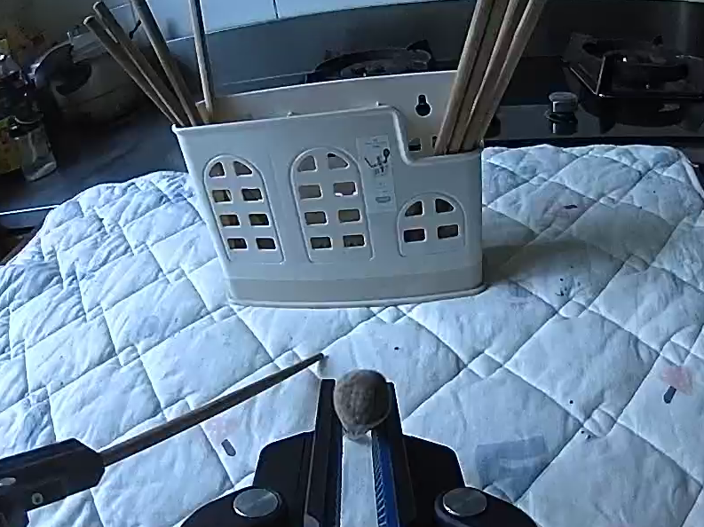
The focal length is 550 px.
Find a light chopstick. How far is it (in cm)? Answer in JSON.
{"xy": [362, 404], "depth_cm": 11.3}
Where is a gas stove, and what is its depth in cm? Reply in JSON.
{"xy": [636, 84], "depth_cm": 71.7}
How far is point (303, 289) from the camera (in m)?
0.389
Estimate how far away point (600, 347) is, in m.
0.313
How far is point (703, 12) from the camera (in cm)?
85.3
